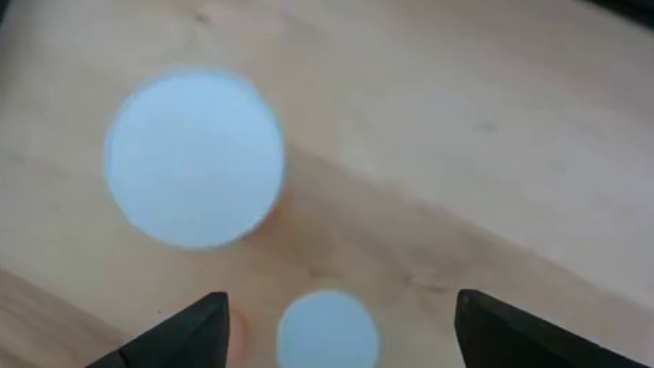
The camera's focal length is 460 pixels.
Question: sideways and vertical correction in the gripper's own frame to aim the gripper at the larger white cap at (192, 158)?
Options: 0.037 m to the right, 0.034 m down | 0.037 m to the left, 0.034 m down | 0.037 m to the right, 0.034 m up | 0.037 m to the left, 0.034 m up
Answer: 0.037 m to the left, 0.034 m up

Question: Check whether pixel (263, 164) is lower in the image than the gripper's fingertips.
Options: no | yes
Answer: no

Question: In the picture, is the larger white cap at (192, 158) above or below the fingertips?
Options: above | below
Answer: above

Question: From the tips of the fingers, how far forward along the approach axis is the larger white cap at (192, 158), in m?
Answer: 0.015 m

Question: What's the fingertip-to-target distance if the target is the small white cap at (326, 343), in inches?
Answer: 0.5 in

